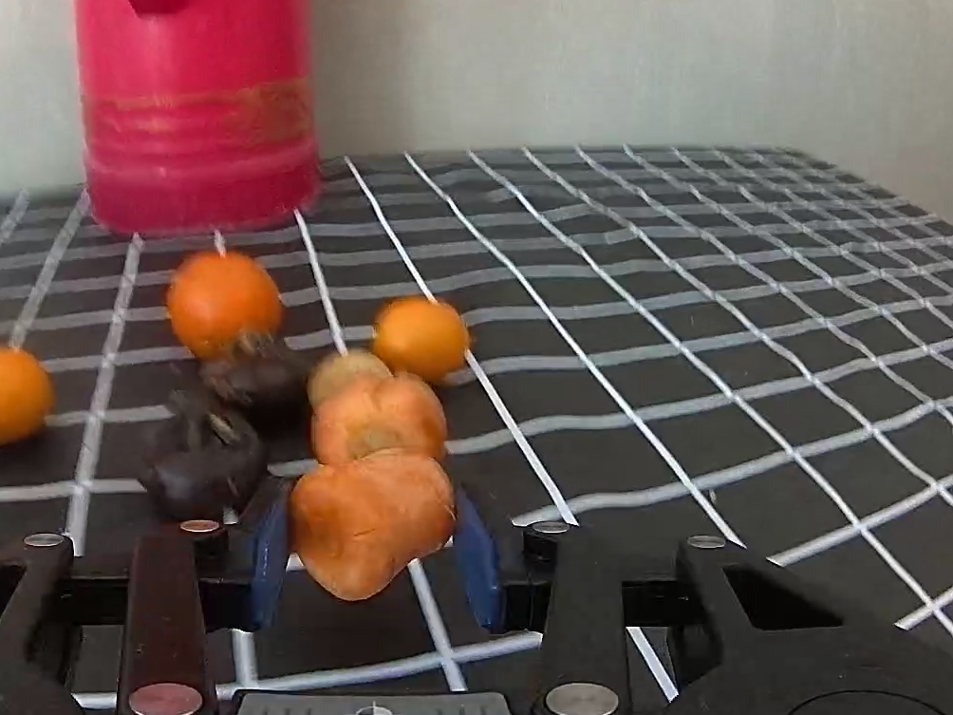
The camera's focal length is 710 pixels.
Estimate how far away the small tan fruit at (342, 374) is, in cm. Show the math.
True span ~ 2.5 cm
Edges: (307, 391), (377, 358)
Apparent span = sqrt((377 - 307)**2 + (391 - 358)**2) = 77 px
Depth = focal length * true span / apparent span = 710 * 2.5 / 77 = 23.1 cm
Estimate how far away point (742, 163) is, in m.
0.54
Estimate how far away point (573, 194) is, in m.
0.45
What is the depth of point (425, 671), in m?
0.15
